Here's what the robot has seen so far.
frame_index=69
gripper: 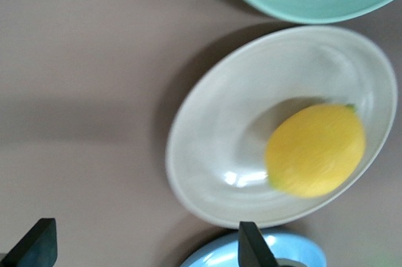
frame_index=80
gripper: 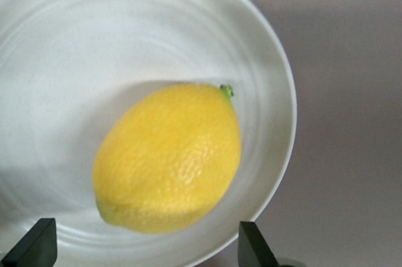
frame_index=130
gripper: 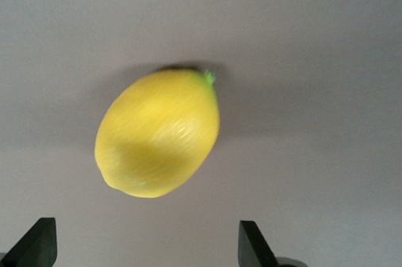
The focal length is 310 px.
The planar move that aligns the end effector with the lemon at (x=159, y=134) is 0.6 centimeters right and 5.3 centimeters up.
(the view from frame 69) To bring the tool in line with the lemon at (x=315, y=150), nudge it right.
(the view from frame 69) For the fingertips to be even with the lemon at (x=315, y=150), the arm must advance 8.3 centimeters.
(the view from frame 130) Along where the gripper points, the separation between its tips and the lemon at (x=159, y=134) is 0.8 centimeters.
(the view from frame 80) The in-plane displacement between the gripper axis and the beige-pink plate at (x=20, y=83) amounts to 6.7 centimeters left and 8.1 centimeters up.
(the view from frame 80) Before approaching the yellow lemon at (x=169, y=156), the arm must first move 1.1 centimeters right and 4.7 centimeters up.
